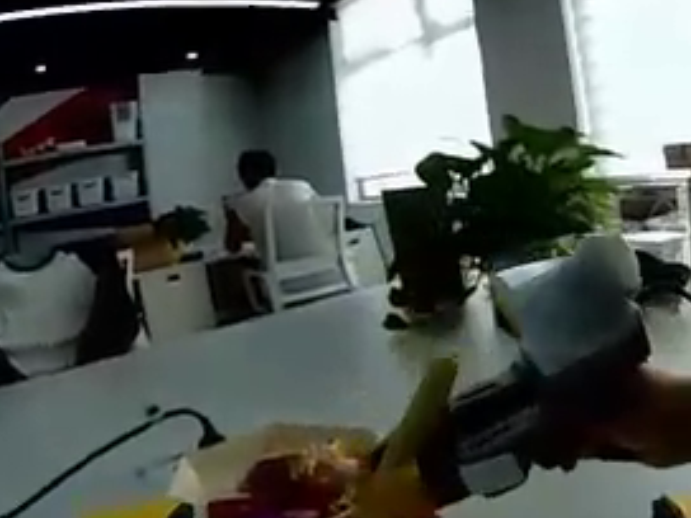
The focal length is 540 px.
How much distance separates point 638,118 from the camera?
2164 mm

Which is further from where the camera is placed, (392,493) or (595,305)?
(392,493)

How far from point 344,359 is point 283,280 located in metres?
1.904

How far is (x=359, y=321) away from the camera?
107.0 cm

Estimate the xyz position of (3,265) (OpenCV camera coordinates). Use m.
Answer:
(-0.779, 0.009, 1.029)

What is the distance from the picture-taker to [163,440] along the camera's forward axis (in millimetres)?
600

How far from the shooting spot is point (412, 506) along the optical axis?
26.3 centimetres

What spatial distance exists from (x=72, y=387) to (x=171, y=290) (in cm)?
198.2

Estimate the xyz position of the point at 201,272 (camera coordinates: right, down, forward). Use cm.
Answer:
(-79.8, 7.3, 288.8)

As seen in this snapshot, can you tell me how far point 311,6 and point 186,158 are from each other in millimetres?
1952

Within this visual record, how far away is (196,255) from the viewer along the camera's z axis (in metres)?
3.089

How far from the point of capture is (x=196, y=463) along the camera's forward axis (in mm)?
481

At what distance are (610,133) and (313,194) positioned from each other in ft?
5.139

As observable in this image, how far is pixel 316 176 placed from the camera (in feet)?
15.505

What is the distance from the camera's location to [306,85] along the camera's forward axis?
4.631 m

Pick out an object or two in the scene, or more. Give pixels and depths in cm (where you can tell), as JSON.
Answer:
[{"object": "tray", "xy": [240, 453], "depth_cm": 50.2}, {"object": "black cable", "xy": [31, 498]}, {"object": "potted plant", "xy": [519, 196], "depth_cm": 85.6}]

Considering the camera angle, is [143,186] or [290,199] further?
[143,186]
